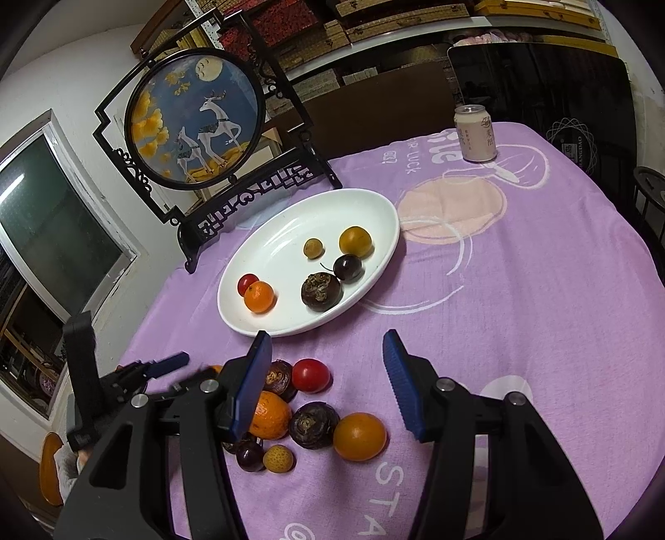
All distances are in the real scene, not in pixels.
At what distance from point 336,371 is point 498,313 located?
151 mm

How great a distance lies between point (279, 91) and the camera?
397 millimetres

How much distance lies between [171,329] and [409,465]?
42.8 centimetres

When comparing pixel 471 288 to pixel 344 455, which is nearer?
pixel 344 455

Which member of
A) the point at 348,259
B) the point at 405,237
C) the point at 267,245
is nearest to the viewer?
the point at 348,259

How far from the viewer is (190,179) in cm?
46.4

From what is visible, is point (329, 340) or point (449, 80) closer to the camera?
point (329, 340)

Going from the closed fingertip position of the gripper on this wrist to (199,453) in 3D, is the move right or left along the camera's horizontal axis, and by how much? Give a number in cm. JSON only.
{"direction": "left", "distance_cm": 3.3}

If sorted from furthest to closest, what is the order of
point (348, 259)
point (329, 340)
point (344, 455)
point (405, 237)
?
1. point (405, 237)
2. point (348, 259)
3. point (329, 340)
4. point (344, 455)

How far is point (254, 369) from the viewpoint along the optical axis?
90 millimetres

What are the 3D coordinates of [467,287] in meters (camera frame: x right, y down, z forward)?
(0.128, 0.015, 0.212)

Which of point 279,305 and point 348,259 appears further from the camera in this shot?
point 279,305

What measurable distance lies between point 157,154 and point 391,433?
0.598m

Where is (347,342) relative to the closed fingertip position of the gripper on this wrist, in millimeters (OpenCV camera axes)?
(16, 30, 104)

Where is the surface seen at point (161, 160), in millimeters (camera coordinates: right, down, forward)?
(-351, -232, 416)

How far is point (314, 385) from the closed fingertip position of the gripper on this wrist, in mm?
89

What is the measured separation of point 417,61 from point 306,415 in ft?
4.047

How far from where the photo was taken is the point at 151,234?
1.181 m

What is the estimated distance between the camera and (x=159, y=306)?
0.481m

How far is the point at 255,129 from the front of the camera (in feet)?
1.438

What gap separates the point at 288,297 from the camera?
1.004 ft

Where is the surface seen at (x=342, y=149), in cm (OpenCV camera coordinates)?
(6.2, -57.3, 111.3)

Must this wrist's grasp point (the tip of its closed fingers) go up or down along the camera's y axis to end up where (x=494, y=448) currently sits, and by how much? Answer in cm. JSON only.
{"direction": "down", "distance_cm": 1.9}

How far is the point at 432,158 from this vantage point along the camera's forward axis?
41.0cm

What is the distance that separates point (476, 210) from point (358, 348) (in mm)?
217

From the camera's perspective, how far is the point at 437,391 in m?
0.071

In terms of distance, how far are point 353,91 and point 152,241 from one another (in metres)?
1.288
